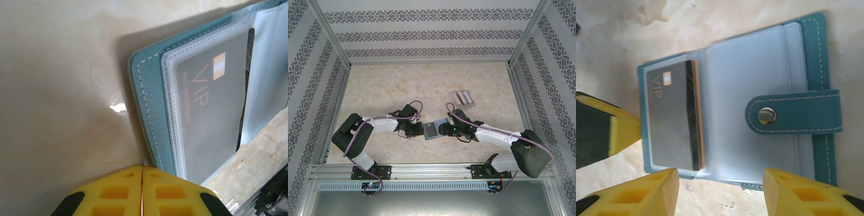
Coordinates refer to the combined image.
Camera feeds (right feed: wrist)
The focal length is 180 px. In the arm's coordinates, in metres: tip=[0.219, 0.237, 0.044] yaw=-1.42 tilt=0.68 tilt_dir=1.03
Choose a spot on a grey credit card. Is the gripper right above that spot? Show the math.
Grey credit card: pixel (670, 117)
Spot straight below the gripper: (743, 161)
Error right in the picture ≈ -0.064 m
Error up in the picture ≈ 0.028 m
Picture right, in the arm's axes = (cos(yaw), sin(yaw)) = (cos(-1.42), sin(-1.42)) = (0.150, -0.989)
Picture up, in the arm's axes = (-sin(yaw), cos(yaw)) = (0.989, 0.150)
Move = error right × picture right + error up × picture up = -0.064 × (0.150, -0.989) + 0.028 × (0.989, 0.150) = (0.018, 0.067) m
New position = tip + move = (0.219, 0.237) + (0.018, 0.067) = (0.237, 0.304) m
Length of the move = √(0.018² + 0.067²) = 0.069 m
Lined up (within 0.02 m)? 0.069 ≥ 0.02, so no
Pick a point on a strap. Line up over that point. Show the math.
Strap: pixel (801, 112)
Spot straight below the gripper: (743, 161)
Error right in the picture ≈ 0.036 m
Error up in the picture ≈ 0.034 m
Picture right, in the arm's axes = (cos(yaw), sin(yaw)) = (cos(-1.42), sin(-1.42)) = (0.150, -0.989)
Picture up, in the arm's axes = (-sin(yaw), cos(yaw)) = (0.989, 0.150)
Move = error right × picture right + error up × picture up = 0.036 × (0.150, -0.989) + 0.034 × (0.989, 0.150) = (0.039, -0.031) m
New position = tip + move = (0.219, 0.237) + (0.039, -0.031) = (0.258, 0.206) m
Length of the move = √(0.039² + (-0.031)²) = 0.050 m
Lined up before the move (within 0.02 m)? 0.050 ≥ 0.02, so no
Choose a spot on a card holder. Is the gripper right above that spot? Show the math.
Card holder: pixel (756, 81)
Spot straight below the gripper: (743, 161)
Error right in the picture ≈ 0.009 m
Error up in the picture ≈ 0.052 m
Picture right, in the arm's axes = (cos(yaw), sin(yaw)) = (cos(-1.42), sin(-1.42)) = (0.150, -0.989)
Picture up, in the arm's axes = (-sin(yaw), cos(yaw)) = (0.989, 0.150)
Move = error right × picture right + error up × picture up = 0.009 × (0.150, -0.989) + 0.052 × (0.989, 0.150) = (0.053, -0.001) m
New position = tip + move = (0.219, 0.237) + (0.053, -0.001) = (0.272, 0.236) m
Length of the move = √(0.053² + (-0.001)²) = 0.053 m
Lined up (within 0.02 m)? 0.053 ≥ 0.02, so no
